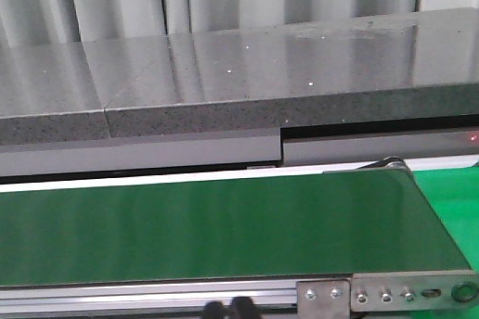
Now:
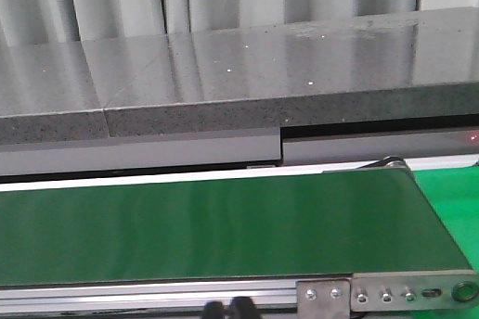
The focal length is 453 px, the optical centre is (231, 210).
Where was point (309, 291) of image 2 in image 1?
[309, 291]
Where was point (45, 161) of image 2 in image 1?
[46, 162]
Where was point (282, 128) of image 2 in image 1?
[282, 129]
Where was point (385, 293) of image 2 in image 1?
[385, 293]
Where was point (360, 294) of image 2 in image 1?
[360, 294]
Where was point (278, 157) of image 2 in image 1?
[278, 157]
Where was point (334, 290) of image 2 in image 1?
[334, 290]
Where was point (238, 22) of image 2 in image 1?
[238, 23]
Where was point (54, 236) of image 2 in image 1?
[55, 236]
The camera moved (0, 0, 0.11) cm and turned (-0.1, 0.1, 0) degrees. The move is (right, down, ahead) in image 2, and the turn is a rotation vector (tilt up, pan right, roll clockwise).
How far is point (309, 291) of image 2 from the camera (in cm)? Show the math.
Same point in image 1: (309, 291)
Lens distortion: small
Corrected for the turn = (309, 291) rotated by (0.1, -0.1, 0) degrees = (308, 290)
Disparity in x = 308 - 309 = -1 px, too small to triangulate
Estimated depth ≈ 29.4 cm
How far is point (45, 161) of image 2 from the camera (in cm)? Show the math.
Same point in image 1: (46, 162)
Lens distortion: small
Corrected for the turn = (46, 162) rotated by (0.1, -0.1, 0) degrees = (45, 161)
Disparity in x = 45 - 45 = 0 px, too small to triangulate
Estimated depth ≈ 62.2 cm
